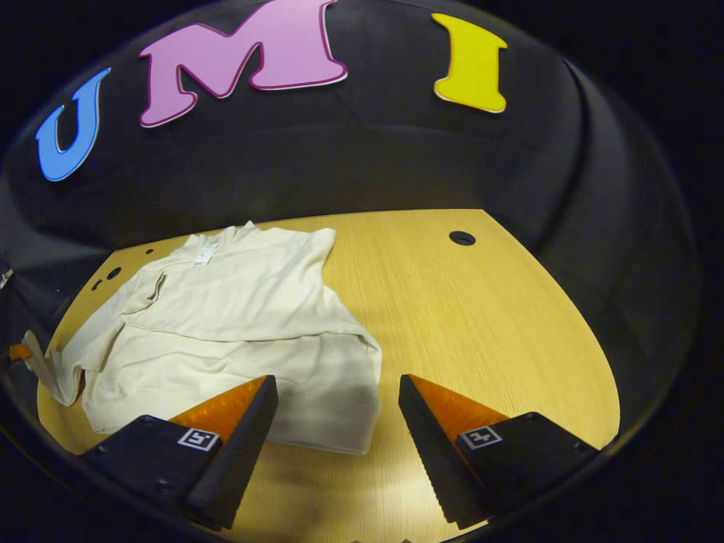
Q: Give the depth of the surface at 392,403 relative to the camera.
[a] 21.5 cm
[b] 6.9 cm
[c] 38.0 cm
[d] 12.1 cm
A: a
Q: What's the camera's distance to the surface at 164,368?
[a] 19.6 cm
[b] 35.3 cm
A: a
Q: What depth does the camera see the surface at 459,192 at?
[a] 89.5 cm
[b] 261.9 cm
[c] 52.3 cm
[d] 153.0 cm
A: c
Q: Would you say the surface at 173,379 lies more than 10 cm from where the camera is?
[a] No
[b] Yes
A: b
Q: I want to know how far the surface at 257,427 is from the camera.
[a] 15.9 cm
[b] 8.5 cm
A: b
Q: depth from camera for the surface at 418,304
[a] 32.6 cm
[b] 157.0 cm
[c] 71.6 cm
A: a
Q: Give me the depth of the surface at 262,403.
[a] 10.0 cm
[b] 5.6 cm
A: a
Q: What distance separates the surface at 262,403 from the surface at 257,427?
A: 1.7 cm
